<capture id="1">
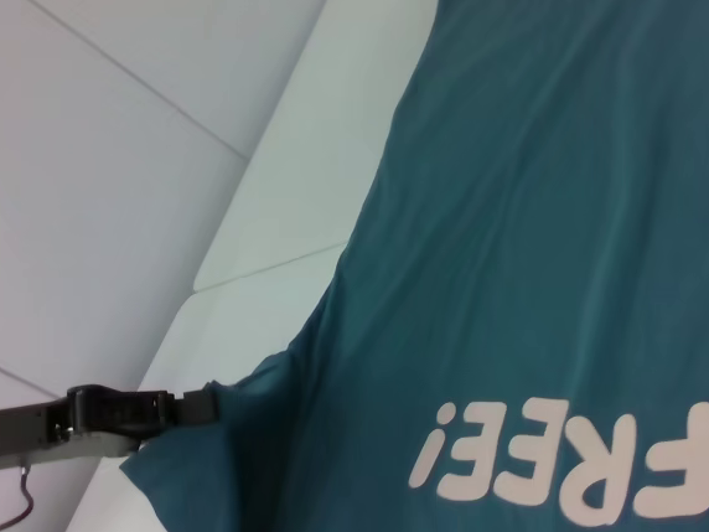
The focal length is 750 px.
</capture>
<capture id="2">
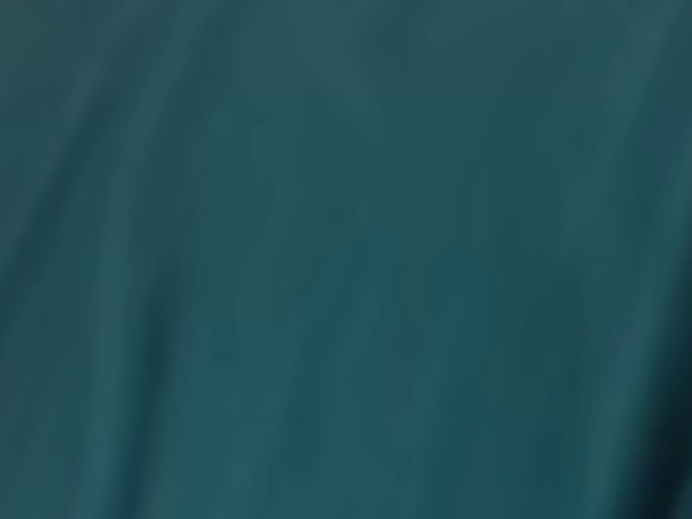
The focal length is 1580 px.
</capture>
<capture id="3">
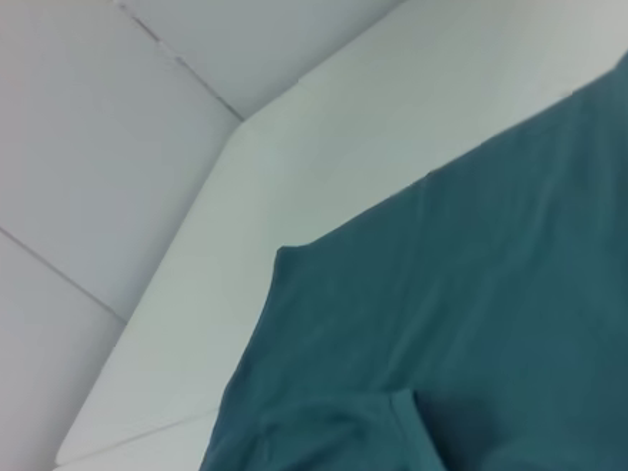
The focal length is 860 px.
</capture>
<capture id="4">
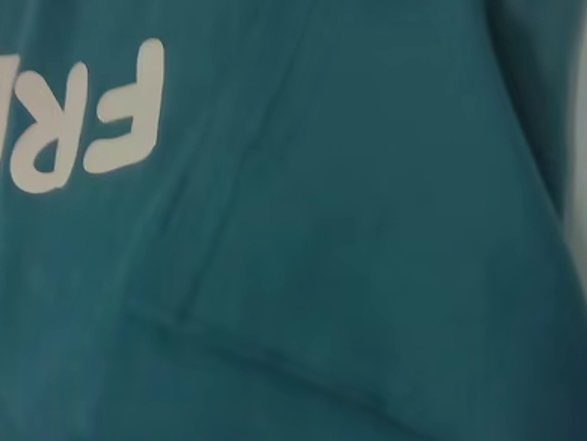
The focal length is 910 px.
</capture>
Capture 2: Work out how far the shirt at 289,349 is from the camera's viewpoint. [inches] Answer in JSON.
{"value_in": 19.0}
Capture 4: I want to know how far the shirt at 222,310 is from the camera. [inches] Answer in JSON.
{"value_in": 11.1}
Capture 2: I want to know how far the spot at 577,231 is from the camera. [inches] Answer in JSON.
{"value_in": 16.7}
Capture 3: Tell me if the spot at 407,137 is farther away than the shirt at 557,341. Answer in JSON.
{"value": true}
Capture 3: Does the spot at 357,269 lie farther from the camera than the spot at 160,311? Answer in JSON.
{"value": false}
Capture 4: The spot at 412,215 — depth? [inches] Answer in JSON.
{"value_in": 10.0}
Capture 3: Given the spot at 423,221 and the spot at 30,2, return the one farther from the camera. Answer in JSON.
{"value": "spot at 30,2"}
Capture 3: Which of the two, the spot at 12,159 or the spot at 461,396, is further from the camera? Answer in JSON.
{"value": "spot at 12,159"}
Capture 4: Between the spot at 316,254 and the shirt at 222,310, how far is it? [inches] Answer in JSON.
{"value_in": 1.4}
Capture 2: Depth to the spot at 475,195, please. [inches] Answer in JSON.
{"value_in": 18.2}
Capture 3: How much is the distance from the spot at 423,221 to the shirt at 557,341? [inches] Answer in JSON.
{"value_in": 8.6}
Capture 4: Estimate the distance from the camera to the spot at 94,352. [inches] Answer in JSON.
{"value_in": 11.9}
